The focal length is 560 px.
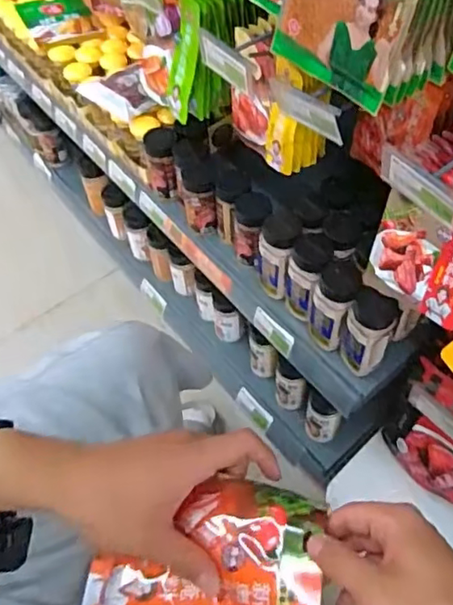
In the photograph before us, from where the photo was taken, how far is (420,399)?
2.322ft

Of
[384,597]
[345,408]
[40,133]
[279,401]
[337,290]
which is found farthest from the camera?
[40,133]

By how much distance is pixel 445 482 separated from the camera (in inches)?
33.56

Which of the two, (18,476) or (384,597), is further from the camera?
(18,476)

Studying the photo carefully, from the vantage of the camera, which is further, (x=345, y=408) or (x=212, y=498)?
(x=345, y=408)

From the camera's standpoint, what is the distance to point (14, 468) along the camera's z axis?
430 mm

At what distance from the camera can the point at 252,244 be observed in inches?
33.90

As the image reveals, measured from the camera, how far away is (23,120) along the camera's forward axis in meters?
1.334

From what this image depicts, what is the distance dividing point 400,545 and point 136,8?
2.910ft

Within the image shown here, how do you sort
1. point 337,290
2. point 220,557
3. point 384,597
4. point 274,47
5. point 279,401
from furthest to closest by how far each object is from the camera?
1. point 279,401
2. point 337,290
3. point 274,47
4. point 220,557
5. point 384,597

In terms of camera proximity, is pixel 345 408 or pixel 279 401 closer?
pixel 345 408

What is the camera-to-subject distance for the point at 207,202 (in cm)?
89.6

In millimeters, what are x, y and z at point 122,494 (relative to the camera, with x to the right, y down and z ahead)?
(-67, 129, 424)

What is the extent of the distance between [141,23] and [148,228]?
1.192 feet

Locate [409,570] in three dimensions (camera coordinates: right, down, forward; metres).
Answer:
(0.108, 0.152, 0.330)

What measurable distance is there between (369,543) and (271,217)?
0.516 metres

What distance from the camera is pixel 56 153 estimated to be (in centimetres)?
132.8

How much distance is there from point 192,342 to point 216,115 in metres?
0.435

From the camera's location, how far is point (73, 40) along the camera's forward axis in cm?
107.7

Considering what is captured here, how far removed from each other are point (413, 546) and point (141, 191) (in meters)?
0.811

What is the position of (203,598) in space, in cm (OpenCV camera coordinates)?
(-1.1, 20.2, 42.5)

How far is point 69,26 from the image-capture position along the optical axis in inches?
42.97
